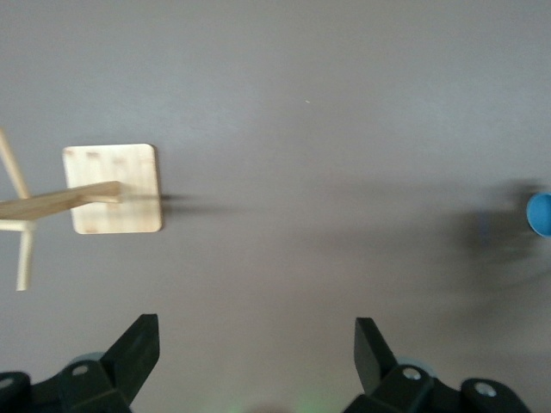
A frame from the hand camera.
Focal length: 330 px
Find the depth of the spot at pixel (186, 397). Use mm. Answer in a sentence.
Along the camera's viewing axis, the spot at pixel (186, 397) is 691 mm out.
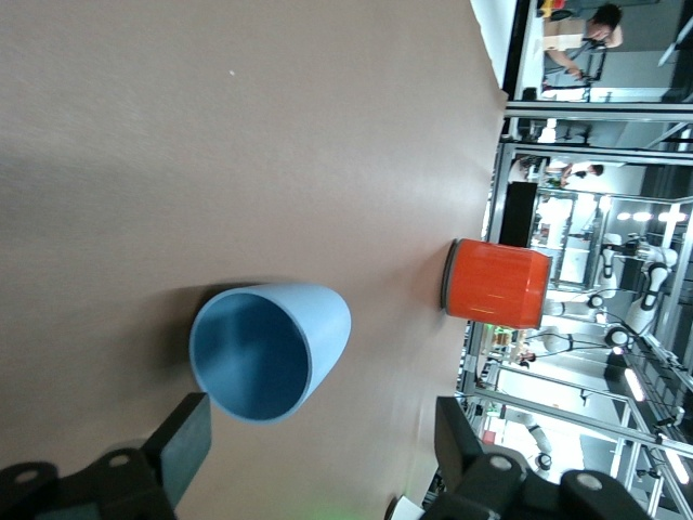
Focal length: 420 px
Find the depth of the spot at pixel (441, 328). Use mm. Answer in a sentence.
Along the camera's viewing axis, the spot at pixel (441, 328) is 993 mm out.
